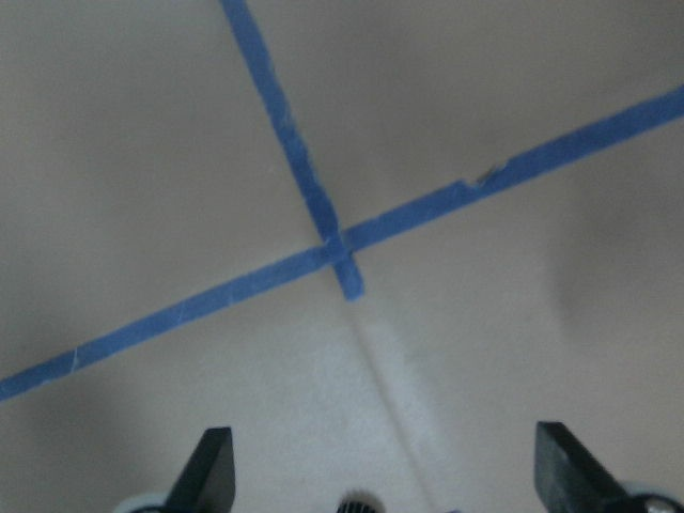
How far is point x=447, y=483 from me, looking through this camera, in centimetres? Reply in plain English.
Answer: The camera is separated from point x=447, y=483 by 21.4 centimetres.
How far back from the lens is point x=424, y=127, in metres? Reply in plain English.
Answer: In this image, the depth of point x=424, y=127 is roughly 0.186 metres.
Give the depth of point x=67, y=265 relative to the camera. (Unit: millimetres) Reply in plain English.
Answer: Along the camera's viewing axis, point x=67, y=265 is 228 millimetres out.
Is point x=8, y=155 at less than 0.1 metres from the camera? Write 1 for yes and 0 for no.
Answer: 0
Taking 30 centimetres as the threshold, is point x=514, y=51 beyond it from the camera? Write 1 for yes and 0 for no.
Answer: 0
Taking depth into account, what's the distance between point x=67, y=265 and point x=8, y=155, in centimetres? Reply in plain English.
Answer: The segment joining point x=67, y=265 and point x=8, y=155 has a length of 5.6 centimetres.
